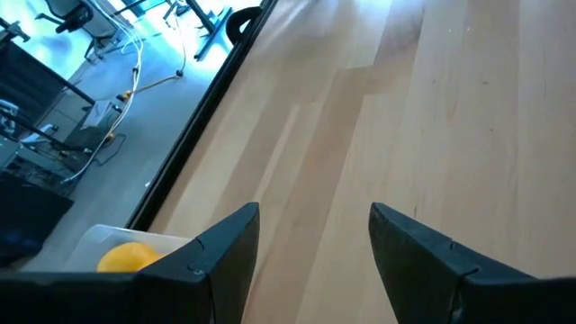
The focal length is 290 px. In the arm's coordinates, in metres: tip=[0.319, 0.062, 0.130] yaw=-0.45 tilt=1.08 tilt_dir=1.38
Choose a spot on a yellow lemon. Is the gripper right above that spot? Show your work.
Yellow lemon: pixel (127, 257)
Going straight down, the gripper lands at: (392, 300)
Gap right in the picture: about -0.236 m
Gap up in the picture: about 0.052 m
Picture right, in the arm's axes = (cos(yaw), sin(yaw)) = (cos(-0.45), sin(-0.45)) = (0.900, -0.435)
Picture up, in the arm's axes = (-sin(yaw), cos(yaw)) = (0.435, 0.900)
Move = gap right * picture right + gap up * picture up = -0.236 * (0.900, -0.435) + 0.052 * (0.435, 0.900) = (-0.190, 0.149) m
Goal = tip + move = (0.319, 0.062) + (-0.190, 0.149) = (0.129, 0.211) m
Distance to move = sqrt((-0.190)^2 + 0.149^2) = 0.241 m
Lined up (within 0.02 m)? 0.241 >= 0.02, so no
